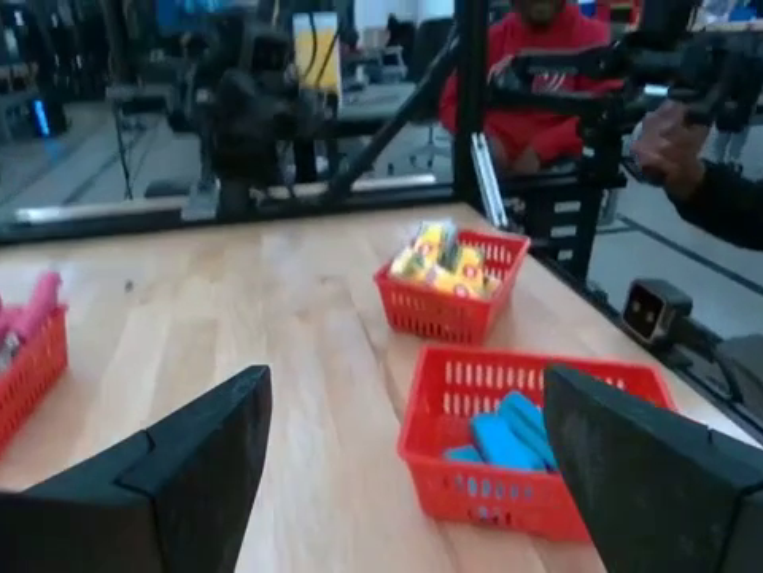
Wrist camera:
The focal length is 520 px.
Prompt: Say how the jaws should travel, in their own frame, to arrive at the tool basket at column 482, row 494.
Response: right by 5.8 centimeters, then down by 14.1 centimeters, then forward by 12.6 centimeters

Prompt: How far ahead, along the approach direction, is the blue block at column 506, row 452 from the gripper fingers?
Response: 16.7 centimeters

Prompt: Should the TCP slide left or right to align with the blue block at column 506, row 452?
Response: right

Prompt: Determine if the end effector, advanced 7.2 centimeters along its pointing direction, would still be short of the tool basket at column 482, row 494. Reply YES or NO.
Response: YES

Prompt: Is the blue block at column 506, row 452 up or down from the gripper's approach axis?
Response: down

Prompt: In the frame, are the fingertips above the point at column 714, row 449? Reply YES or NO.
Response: YES

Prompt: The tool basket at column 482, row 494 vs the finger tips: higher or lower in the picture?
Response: lower

